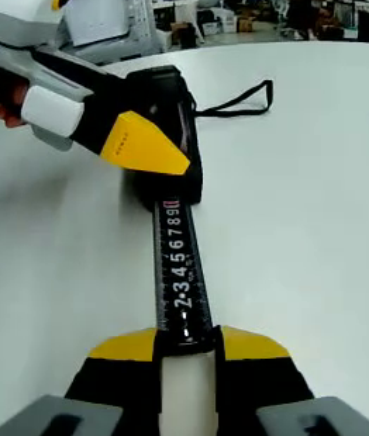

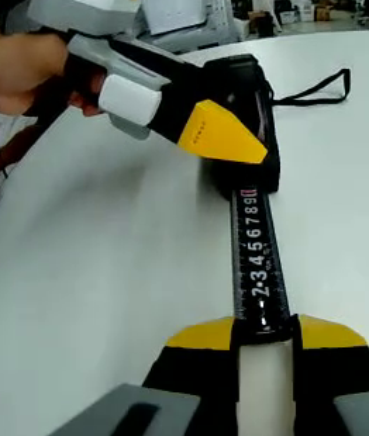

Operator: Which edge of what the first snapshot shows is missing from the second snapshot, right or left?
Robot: right
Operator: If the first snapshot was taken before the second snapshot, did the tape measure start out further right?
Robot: no
